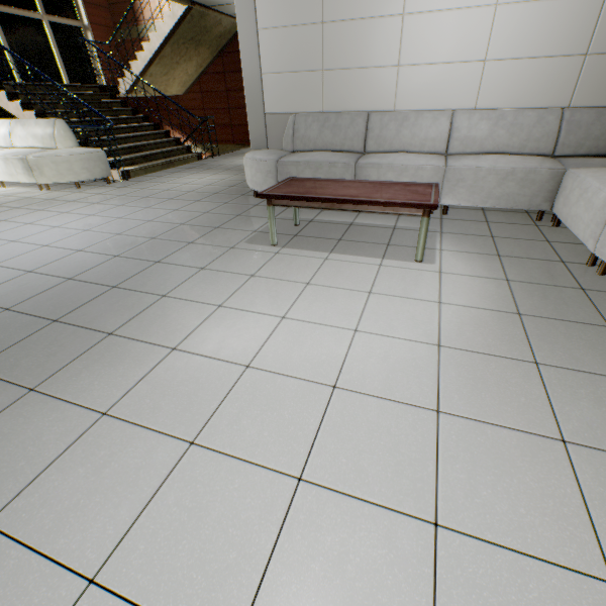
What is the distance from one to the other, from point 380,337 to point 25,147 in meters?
7.96

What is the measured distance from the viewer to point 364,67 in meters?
4.18

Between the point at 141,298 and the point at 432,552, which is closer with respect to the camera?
the point at 432,552

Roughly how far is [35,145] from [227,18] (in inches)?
243

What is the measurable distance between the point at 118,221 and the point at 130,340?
281 cm

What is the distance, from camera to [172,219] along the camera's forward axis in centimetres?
420

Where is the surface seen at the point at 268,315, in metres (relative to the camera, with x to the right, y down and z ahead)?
(-0.24, 0.09, 2.24)

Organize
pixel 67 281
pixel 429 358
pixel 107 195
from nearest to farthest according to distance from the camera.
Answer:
pixel 429 358 → pixel 67 281 → pixel 107 195

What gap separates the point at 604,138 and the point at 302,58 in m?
3.80

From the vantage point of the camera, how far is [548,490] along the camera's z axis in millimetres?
1180

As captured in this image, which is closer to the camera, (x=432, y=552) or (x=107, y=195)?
(x=432, y=552)

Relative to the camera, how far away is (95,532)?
1.14m

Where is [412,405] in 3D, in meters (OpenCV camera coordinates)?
(0.53, 0.49, 1.54)

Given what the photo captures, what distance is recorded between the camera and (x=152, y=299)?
2.49 meters

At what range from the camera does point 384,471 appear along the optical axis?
127cm

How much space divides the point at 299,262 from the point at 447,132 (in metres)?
2.79

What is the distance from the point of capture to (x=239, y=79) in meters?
10.4

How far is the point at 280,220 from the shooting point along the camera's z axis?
13.1 feet

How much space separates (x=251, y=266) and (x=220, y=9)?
8.97m

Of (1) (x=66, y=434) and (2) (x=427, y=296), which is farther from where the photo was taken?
(2) (x=427, y=296)

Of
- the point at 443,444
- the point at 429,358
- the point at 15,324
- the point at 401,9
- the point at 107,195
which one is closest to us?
the point at 443,444

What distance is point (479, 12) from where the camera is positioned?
140 inches

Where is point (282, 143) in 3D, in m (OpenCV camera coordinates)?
(-0.32, -2.50, 5.06)
